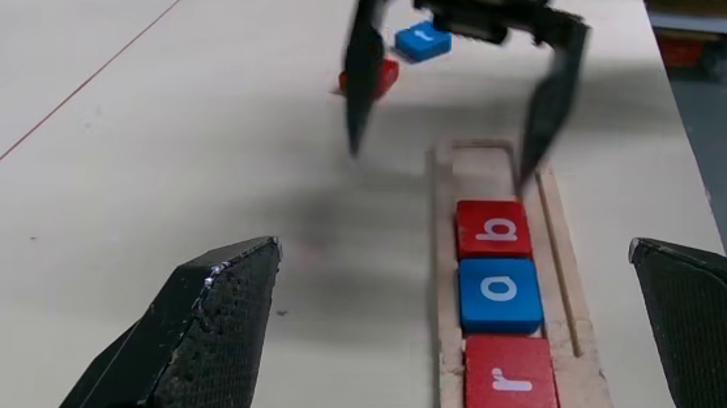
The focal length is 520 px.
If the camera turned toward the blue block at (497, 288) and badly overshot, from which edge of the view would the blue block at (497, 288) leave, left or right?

Left

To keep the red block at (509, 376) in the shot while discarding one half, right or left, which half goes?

Left

